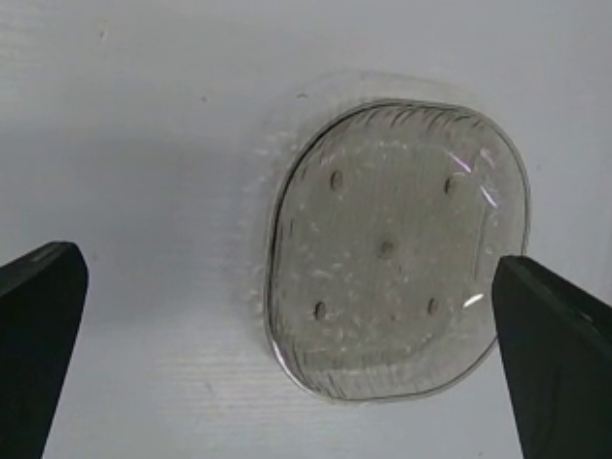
> I need the actual distance from point column 463, row 117 to point column 413, row 167, not the on-screen one. Reply in plain English.
It comes to 3.6 centimeters.
> Which object has the greater depth, point column 413, row 167 or point column 84, row 363? Reply in plain English.
Point column 413, row 167.
> What distance is point column 463, row 117 from the camera at? Reply in plain English.
37.1 centimeters.
> What depth does the camera see point column 332, row 130 at? Reply in plain English.
It's 33.9 centimeters away.
> Under 60 centimeters from the camera, point column 485, row 47?
yes
> What depth would a depth sensor at the camera report for point column 372, row 93? Reply in plain English.
34.9 centimeters from the camera.
> Where along the depth axis is point column 392, row 428, counting from the camera? Reply in plain English.
That's 39.9 centimeters.
